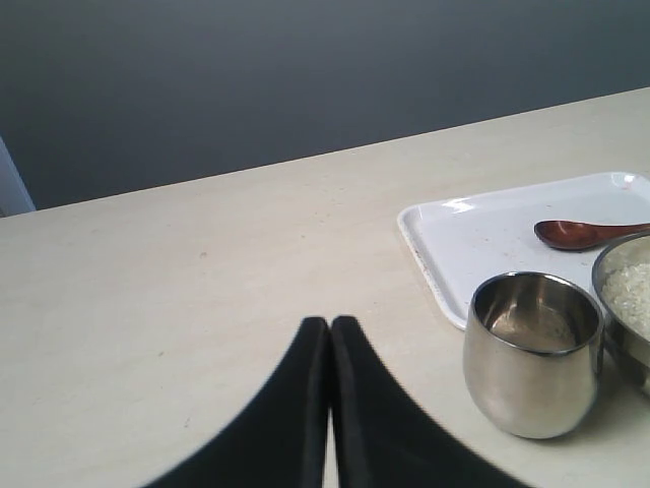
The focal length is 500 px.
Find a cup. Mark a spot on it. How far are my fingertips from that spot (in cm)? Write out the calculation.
Where the fingertips would meet: at (330, 354), depth ≈ 12.0 cm
Cup: at (533, 352), depth ≈ 27.1 cm
Ahead = object depth − fingertip depth = 27.1 − 12.0 = 15.1 cm
Right of the fingertips ≈ 11.1 cm
Down from the fingertips ≈ 3.8 cm
Total distance = √(ahead² + right² + down²) = √(15.1² + 11.1² + 3.8²) = 19.1 cm
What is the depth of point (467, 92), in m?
0.935
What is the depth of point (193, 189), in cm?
67.5
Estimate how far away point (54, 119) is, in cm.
82.8
